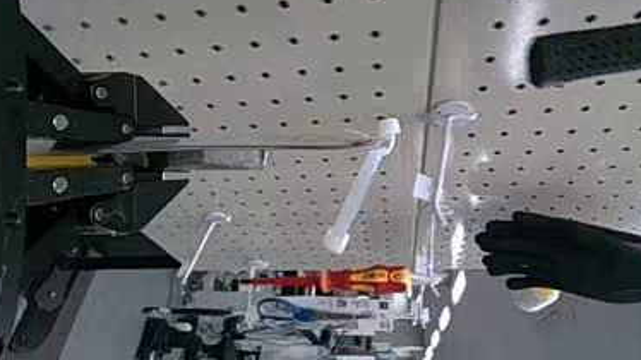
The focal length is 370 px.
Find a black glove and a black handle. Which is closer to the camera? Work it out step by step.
Black glove: at (575, 258), depth ≈ 37.3 cm
Black handle: at (617, 50), depth ≈ 16.6 cm
Depths: 16.6 < 37.3
Closer to the camera: black handle
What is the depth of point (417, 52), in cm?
27.0
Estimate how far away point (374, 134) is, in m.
0.342
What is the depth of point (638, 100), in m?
0.296
